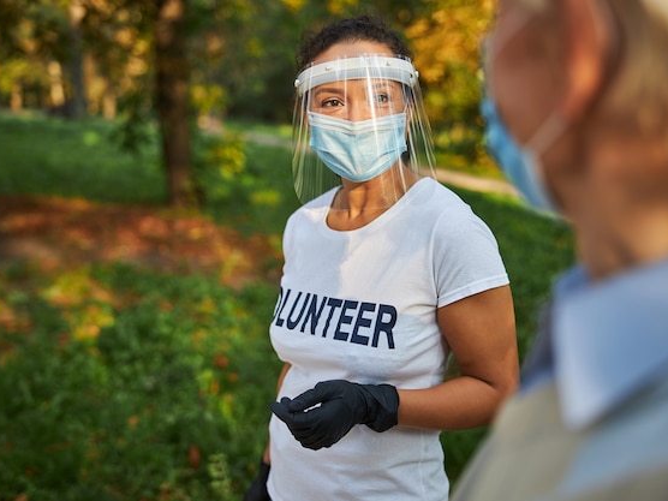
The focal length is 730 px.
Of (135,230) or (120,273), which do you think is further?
(135,230)

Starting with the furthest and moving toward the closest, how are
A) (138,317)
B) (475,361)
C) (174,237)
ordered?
(174,237)
(138,317)
(475,361)

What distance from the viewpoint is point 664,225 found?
0.71 m

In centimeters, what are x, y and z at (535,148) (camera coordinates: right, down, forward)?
(22, -11, 81)

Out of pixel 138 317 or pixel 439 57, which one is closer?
pixel 138 317

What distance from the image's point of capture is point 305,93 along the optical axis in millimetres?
1982

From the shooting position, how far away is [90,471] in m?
3.94

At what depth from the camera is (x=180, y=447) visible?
14.1 feet

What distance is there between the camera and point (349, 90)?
73.9 inches

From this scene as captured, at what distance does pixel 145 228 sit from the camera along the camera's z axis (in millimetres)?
8612

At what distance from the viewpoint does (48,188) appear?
1132cm

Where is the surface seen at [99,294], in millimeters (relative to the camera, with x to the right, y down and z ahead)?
(-2084, 394, 6485)

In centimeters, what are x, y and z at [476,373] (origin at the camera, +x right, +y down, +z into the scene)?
(33, 29, 173)

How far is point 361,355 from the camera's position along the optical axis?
1.72 metres

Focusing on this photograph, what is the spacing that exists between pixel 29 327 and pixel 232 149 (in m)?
4.26

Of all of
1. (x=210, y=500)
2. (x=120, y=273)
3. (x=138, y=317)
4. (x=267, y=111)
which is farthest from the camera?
(x=267, y=111)

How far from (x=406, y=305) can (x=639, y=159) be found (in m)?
1.03

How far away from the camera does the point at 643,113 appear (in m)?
0.69

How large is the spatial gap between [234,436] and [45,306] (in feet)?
8.66

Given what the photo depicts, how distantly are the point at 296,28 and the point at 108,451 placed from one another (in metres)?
6.83

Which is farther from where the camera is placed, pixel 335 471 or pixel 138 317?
pixel 138 317

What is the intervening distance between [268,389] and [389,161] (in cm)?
334

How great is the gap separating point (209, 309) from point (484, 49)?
5.40m
